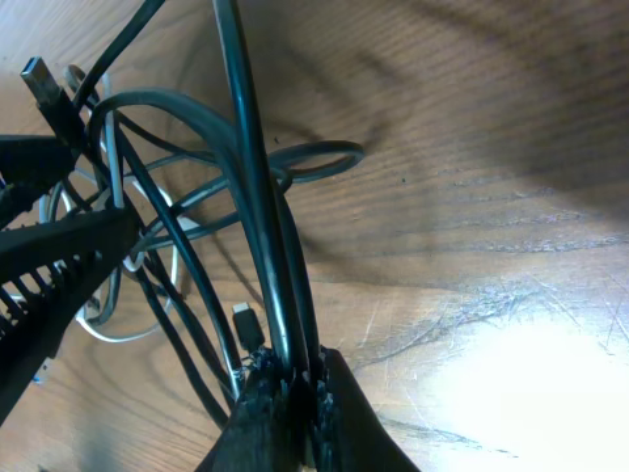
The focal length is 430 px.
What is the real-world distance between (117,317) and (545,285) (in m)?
0.333

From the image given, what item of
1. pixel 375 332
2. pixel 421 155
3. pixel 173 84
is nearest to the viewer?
pixel 421 155

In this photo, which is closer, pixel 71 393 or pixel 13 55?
pixel 71 393

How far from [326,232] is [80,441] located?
0.420 metres

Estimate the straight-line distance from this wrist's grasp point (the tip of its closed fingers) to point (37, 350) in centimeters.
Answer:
8.8

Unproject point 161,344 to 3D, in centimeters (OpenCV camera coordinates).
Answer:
(-11.7, 8.3, 31.9)

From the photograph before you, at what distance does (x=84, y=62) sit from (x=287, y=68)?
250 millimetres

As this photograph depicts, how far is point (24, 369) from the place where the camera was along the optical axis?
0.126m

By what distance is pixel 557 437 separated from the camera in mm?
154

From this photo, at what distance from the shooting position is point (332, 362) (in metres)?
0.085

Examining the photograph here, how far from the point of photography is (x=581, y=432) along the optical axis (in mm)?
150

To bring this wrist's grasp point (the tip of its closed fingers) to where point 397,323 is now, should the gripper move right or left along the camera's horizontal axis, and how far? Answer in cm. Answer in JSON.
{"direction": "right", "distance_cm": 4.3}

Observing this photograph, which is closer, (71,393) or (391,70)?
(391,70)

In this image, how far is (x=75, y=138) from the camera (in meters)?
0.159

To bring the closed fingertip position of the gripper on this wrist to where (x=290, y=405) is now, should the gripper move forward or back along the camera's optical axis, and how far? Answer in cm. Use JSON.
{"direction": "back", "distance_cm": 2.0}

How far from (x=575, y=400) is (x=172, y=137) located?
262 mm

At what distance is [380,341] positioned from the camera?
196 mm

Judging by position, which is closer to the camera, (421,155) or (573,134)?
(573,134)

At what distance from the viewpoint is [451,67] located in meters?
0.165

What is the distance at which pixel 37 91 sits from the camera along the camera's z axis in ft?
0.475

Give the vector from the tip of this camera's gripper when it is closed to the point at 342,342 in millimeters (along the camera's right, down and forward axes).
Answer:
(20, 18, 115)

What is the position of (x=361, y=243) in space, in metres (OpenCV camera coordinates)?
(0.021, 0.003, 0.198)

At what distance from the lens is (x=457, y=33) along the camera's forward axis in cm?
16.3

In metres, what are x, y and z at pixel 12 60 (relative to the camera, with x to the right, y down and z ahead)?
(-0.365, -0.212, 0.486)

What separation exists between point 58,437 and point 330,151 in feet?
1.703

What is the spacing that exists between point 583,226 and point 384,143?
8.0 cm

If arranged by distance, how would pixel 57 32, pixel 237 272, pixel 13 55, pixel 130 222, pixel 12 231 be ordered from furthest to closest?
1. pixel 13 55
2. pixel 57 32
3. pixel 237 272
4. pixel 130 222
5. pixel 12 231
